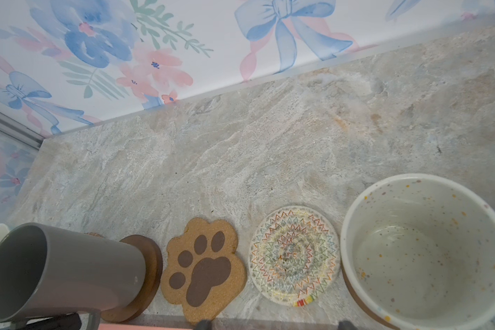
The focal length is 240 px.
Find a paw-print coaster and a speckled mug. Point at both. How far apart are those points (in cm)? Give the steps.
Paw-print coaster: pixel (204, 278), depth: about 29.1 cm
Speckled mug: pixel (429, 255), depth: about 21.3 cm
Offset in the image plane: about 23.0 cm
Depth offset = 29.1 - 21.3 = 7.8 cm
Total distance = sqrt(offset in the image plane^2 + depth offset^2) = sqrt(23.0^2 + 7.8^2) = 24.3 cm
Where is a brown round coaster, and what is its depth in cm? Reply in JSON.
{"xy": [119, 315], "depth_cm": 30.6}
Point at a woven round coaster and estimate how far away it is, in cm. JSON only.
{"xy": [295, 257], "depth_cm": 26.4}
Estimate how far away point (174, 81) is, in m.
0.445
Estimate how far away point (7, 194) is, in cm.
56.8
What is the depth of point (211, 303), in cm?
27.7
